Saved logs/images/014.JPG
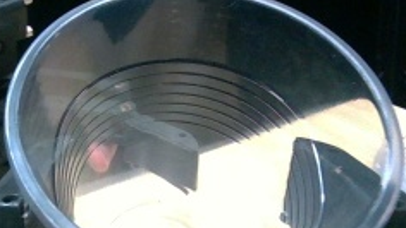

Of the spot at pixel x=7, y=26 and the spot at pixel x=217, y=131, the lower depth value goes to the spot at pixel x=217, y=131.
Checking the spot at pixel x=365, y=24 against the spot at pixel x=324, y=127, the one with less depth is the spot at pixel x=324, y=127.
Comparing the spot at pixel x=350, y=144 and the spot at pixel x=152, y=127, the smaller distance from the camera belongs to the spot at pixel x=350, y=144.
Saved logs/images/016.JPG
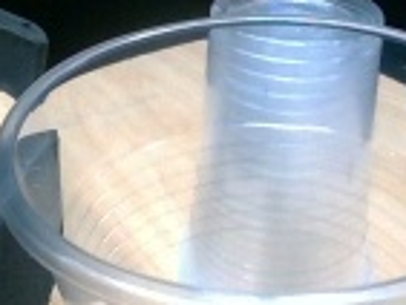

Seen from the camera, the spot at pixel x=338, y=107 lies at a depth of 9.6 centimeters.
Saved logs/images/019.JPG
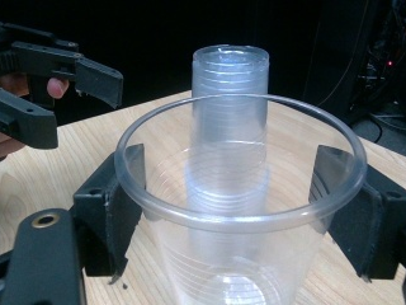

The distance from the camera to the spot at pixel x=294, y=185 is 9.8 centimeters.
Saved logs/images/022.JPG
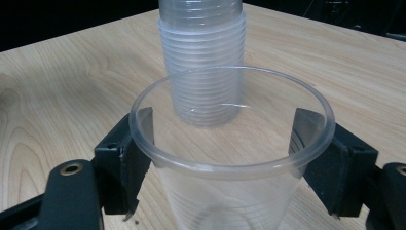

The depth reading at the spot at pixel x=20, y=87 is 28.6 centimeters.
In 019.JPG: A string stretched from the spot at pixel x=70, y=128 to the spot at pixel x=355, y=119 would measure 155.0 centimeters.
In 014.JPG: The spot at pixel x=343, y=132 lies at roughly 8.8 centimeters from the camera.
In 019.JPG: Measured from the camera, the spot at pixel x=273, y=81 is 152.5 centimeters away.
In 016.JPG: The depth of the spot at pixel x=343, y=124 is 9.7 centimeters.
